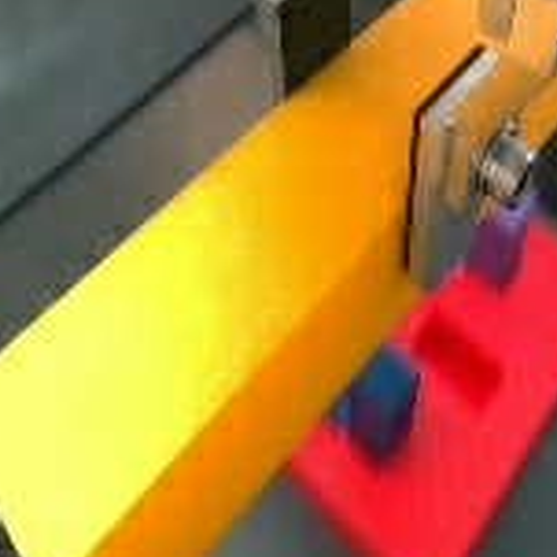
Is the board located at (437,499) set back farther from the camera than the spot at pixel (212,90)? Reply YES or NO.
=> NO
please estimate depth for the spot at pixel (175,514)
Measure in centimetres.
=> 12.3 cm
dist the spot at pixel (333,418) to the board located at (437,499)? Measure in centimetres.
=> 8.0 cm
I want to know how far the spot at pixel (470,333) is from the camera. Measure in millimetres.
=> 394 mm
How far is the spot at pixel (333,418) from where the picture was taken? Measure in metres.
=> 0.386 m
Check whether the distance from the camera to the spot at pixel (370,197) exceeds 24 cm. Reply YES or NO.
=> NO
